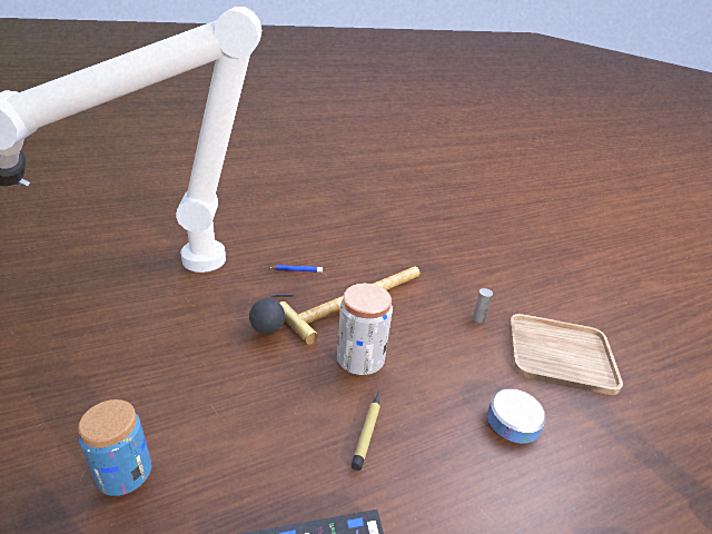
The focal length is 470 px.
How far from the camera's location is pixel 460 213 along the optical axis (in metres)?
1.384

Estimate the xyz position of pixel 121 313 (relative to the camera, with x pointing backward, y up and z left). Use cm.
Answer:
(-90.3, -8.9, 45.3)

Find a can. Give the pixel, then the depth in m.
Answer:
(516, 416), 0.722 m

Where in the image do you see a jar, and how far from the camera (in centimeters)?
[115,446], 55.8 centimeters

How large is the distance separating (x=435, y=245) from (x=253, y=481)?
75.8cm

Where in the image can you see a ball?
(267, 316)

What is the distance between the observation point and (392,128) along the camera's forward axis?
2.031 m

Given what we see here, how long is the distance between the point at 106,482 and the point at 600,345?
876mm

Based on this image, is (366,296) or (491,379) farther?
(491,379)

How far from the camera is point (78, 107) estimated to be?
761 mm

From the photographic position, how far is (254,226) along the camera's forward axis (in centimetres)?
122.4

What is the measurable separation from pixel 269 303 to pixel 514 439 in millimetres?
471

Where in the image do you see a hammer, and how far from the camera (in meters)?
(334,306), 0.936 meters

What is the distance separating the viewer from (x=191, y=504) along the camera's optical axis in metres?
0.606

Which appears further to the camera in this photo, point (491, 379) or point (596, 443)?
point (491, 379)

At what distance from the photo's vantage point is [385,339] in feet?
2.592

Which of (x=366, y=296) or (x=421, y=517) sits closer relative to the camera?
(x=421, y=517)

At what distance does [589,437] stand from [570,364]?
0.535ft

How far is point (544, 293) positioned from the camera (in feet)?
3.510

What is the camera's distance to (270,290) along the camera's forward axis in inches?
39.30

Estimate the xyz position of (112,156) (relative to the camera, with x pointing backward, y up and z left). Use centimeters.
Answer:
(-154.1, 36.6, 80.3)
